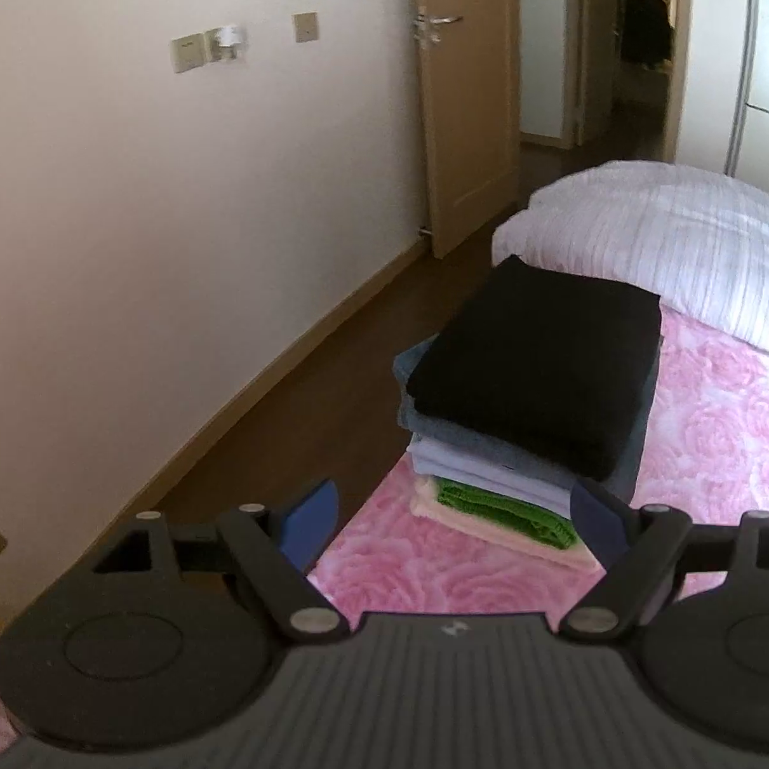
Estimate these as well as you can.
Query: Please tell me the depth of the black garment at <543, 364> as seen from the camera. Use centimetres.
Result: Depth: 45 cm.
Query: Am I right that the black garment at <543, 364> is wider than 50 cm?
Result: No.
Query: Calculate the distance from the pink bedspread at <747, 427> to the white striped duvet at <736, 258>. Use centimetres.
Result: approx 32 cm
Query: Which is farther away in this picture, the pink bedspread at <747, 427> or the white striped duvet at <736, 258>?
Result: I think the white striped duvet.
